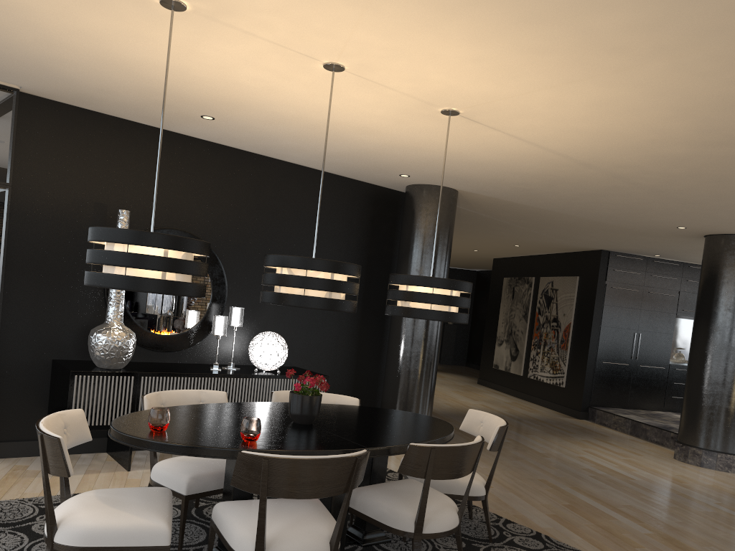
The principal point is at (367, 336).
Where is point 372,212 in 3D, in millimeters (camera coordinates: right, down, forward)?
(57, -1321, 6735)

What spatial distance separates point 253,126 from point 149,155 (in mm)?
995

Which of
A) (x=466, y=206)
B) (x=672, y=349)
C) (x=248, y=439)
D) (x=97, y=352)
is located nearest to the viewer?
(x=248, y=439)

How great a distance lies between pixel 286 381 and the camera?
5.59 meters

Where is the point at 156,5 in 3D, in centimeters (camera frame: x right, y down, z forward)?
(-97, -153, 293)

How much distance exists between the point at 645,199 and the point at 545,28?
12.2ft

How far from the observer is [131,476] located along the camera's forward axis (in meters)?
4.73

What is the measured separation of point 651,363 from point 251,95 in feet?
28.1

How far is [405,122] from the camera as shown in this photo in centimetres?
434

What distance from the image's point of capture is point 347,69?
3475 millimetres

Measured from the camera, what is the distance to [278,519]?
2.93 meters

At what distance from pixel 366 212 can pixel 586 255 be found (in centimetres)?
521

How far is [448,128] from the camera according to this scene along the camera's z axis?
4.00 m

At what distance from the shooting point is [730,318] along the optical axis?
23.9 feet

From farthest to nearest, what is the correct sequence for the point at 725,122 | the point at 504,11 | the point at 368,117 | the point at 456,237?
the point at 456,237, the point at 368,117, the point at 725,122, the point at 504,11

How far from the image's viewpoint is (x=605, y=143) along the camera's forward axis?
14.1ft

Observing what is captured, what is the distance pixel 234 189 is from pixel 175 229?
69cm

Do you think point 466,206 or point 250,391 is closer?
point 250,391

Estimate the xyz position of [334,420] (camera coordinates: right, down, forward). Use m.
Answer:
(-0.19, 0.50, 3.73)

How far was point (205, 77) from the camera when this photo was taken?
3.88 meters

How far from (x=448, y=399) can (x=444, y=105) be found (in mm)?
7344

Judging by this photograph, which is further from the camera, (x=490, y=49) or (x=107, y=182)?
(x=107, y=182)

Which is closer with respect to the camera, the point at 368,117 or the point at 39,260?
the point at 368,117
